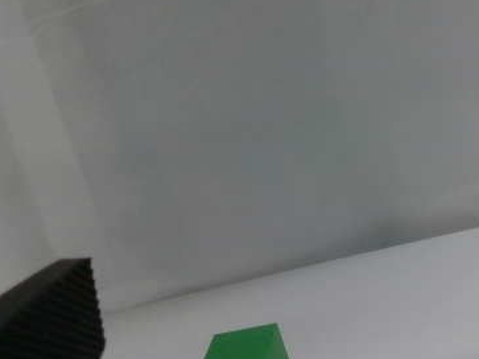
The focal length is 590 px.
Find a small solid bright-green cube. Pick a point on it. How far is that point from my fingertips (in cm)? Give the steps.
Where the fingertips would meet: pixel (353, 301), depth ≈ 11.9 cm
Small solid bright-green cube: pixel (244, 353), depth ≈ 41.3 cm
Forward = object depth − fingertip depth = 41.3 − 11.9 = 29.4 cm
Right of the fingertips ≈ -5.7 cm
Down from the fingertips ≈ 11.5 cm
Distance = √(forward² + right² + down²) = √(29.4² + (-5.7)² + 11.5²) = 32.1 cm
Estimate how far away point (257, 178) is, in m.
0.602
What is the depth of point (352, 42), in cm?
56.7
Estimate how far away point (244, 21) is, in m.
0.559
